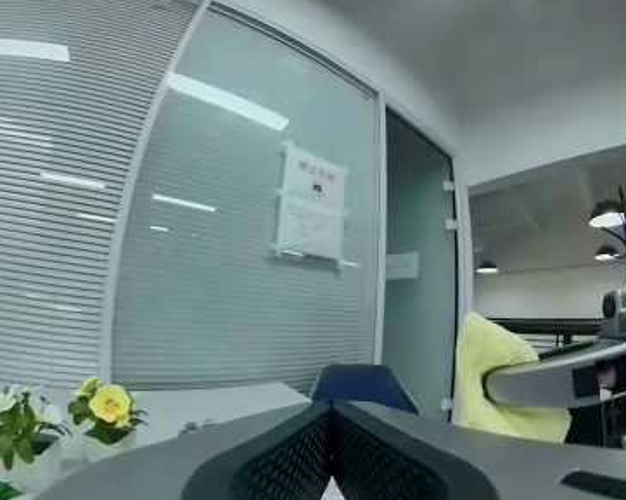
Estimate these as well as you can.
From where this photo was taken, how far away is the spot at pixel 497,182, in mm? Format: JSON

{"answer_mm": 1862}

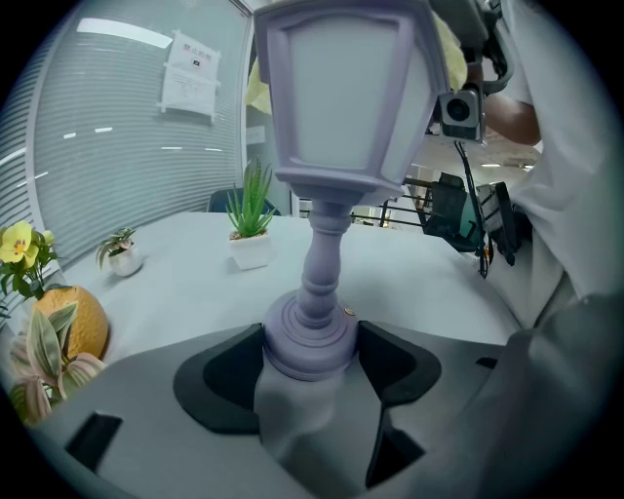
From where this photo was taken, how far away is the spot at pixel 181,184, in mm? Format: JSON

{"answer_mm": 536}

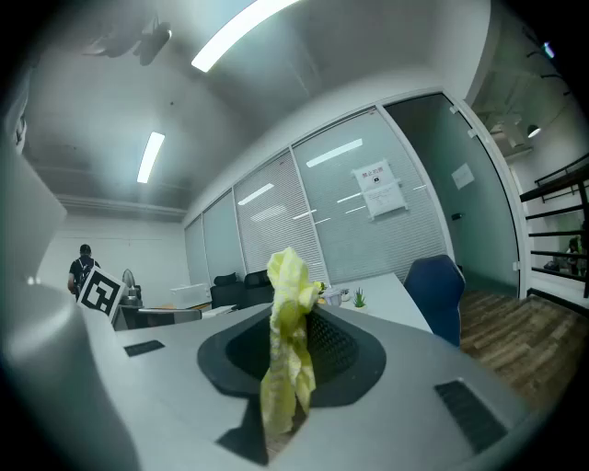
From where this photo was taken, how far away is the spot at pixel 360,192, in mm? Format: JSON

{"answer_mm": 1166}

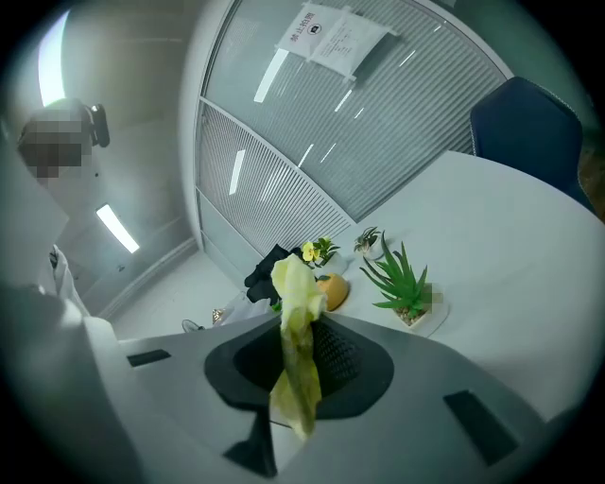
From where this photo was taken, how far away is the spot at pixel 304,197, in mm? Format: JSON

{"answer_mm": 885}

